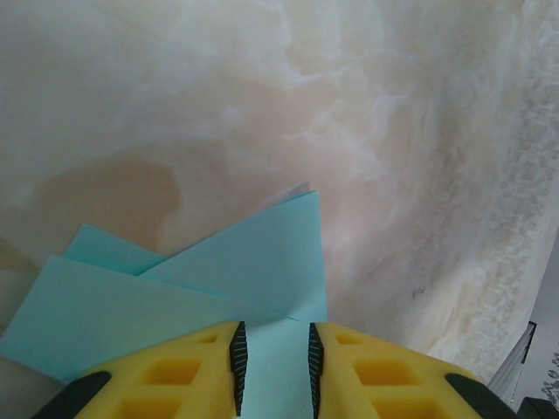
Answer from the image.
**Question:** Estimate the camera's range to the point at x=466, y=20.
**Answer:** ~13.7 centimetres.

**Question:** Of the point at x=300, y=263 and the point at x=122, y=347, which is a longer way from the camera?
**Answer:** The point at x=300, y=263.

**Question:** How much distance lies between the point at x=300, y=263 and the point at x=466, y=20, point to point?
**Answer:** ~12.1 centimetres.

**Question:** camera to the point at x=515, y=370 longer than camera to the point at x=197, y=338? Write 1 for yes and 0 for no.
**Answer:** 1

